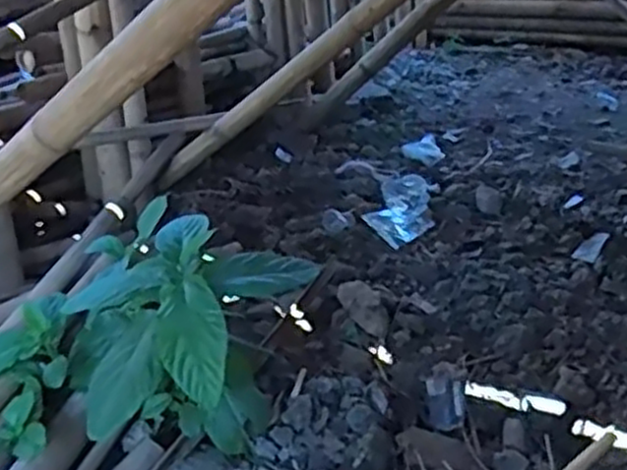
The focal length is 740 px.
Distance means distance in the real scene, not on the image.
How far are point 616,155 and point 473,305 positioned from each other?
47.52 inches

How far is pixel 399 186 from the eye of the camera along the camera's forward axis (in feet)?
7.51

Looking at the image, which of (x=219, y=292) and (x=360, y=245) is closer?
(x=219, y=292)

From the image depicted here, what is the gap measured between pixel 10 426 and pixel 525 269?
1.27 m

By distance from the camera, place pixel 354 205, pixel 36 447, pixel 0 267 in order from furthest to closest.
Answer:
pixel 354 205
pixel 0 267
pixel 36 447

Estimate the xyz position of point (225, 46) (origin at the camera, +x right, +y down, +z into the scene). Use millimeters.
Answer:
(-325, -701, 2719)

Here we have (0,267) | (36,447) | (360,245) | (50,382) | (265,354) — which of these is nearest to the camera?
(36,447)

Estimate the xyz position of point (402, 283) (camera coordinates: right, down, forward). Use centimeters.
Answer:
(21.7, 11.8, 184.8)

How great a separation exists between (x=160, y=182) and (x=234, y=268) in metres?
0.82

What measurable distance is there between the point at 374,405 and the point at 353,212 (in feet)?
2.61

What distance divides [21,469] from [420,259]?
1135 mm

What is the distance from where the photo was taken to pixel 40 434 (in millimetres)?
1168

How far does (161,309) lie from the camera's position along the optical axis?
3.989 ft

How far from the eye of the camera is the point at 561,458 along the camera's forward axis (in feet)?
4.51

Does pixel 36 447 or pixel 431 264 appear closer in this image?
pixel 36 447

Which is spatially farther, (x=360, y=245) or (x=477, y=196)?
(x=477, y=196)

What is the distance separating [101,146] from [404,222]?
2.782ft

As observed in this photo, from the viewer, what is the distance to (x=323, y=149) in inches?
104.01

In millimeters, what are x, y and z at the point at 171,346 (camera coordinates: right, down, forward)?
(-222, 173, 1173)

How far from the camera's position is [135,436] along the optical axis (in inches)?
52.64

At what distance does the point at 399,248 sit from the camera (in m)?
2.01

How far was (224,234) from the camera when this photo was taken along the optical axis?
2.04 meters

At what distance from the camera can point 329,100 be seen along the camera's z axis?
2749 millimetres
